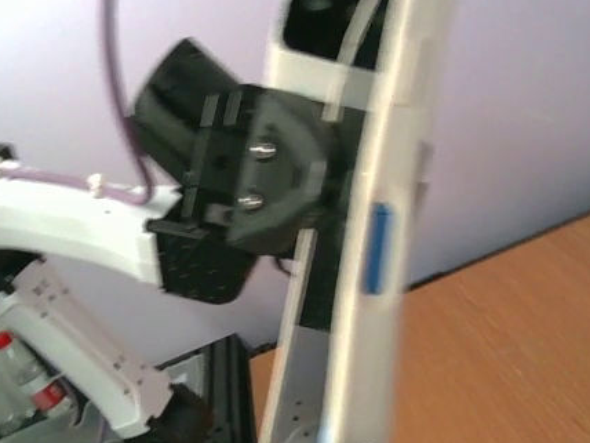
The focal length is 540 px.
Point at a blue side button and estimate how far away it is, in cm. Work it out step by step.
Pixel: (374, 276)
Edge pixels: (372, 294), (381, 205)
Size in pixels = sqrt((381 - 372)^2 + (294 - 205)^2) = 89 px
True size: about 1.9 cm
Depth = focal length * true size / size in pixels = 540 * 1.9 / 89 = 11.5 cm
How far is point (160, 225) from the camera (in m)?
0.357
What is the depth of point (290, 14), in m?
0.221
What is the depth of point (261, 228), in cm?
20.6
